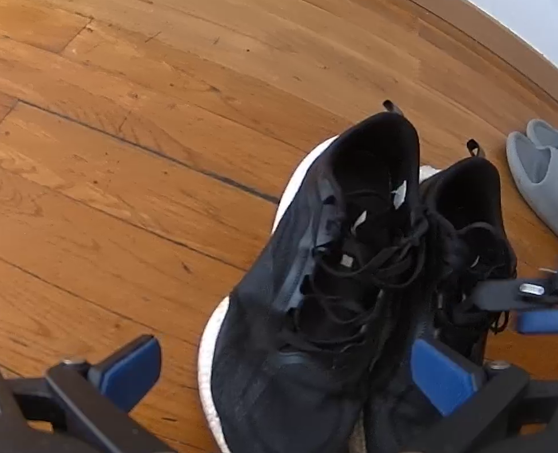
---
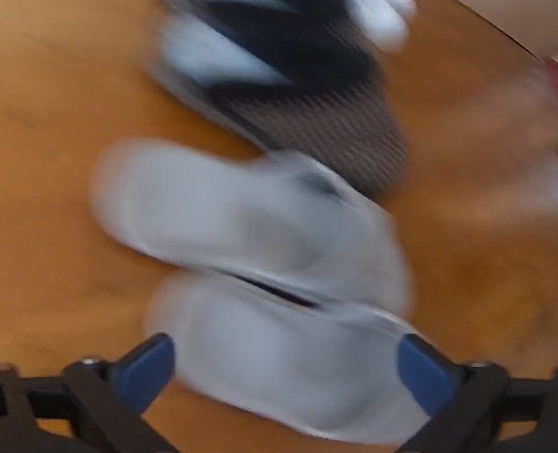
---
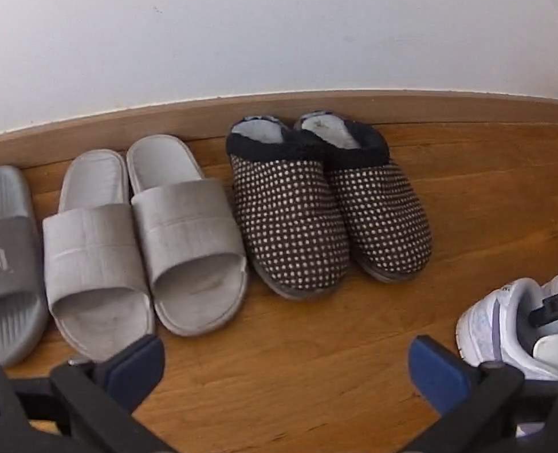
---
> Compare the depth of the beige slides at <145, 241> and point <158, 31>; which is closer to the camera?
the beige slides at <145, 241>
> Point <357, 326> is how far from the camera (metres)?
approx. 0.396 m
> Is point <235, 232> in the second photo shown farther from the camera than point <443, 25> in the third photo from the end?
no
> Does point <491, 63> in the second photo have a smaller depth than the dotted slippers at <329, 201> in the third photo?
no
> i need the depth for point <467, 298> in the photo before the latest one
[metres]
approx. 0.421 m
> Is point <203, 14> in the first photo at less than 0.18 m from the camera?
no
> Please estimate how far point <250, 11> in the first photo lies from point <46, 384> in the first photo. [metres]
approx. 0.481 m
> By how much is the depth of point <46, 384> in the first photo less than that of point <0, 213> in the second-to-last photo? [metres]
0.121 m
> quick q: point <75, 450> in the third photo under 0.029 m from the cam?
no
